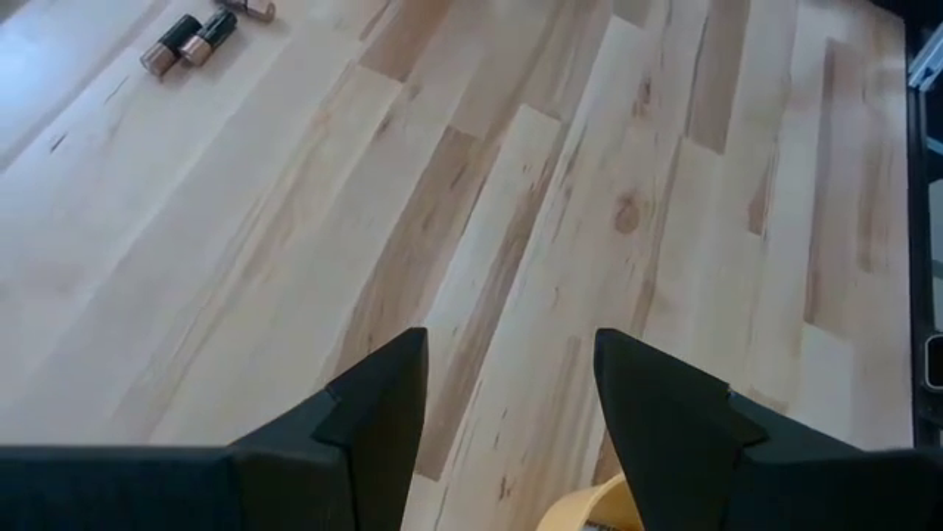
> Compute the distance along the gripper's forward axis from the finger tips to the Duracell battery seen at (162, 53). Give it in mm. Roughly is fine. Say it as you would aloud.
two hundred fifty-six millimetres
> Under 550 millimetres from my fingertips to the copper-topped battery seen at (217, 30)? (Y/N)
Y
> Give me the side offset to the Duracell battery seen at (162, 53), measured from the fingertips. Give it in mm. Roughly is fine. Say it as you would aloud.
two hundred twenty-four millimetres to the left
